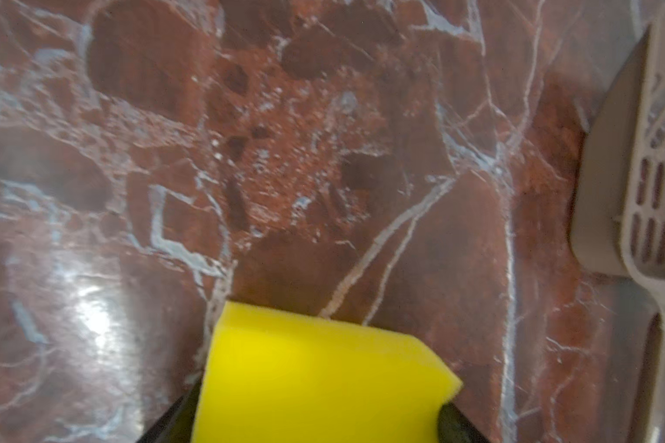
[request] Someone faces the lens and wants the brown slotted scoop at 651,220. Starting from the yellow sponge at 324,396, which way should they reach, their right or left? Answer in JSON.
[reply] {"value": "left"}
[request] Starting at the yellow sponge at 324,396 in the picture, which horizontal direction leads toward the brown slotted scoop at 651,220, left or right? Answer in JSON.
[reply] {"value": "right"}
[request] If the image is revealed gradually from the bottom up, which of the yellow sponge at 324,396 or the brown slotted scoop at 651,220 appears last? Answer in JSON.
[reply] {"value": "the brown slotted scoop"}
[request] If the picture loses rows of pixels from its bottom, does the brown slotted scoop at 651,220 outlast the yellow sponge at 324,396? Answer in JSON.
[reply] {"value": "yes"}
